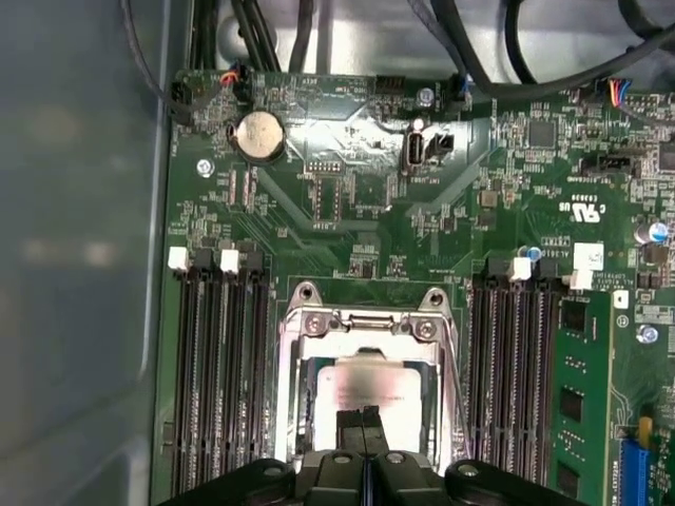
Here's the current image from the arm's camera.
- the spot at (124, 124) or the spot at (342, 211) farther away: The spot at (342, 211).
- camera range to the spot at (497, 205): 18.2 cm.
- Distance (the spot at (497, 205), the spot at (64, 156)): 16.0 cm.
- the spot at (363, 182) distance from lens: 18.2 cm.
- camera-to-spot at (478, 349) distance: 17.7 cm.
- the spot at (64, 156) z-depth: 11.7 cm.
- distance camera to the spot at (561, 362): 16.8 cm.
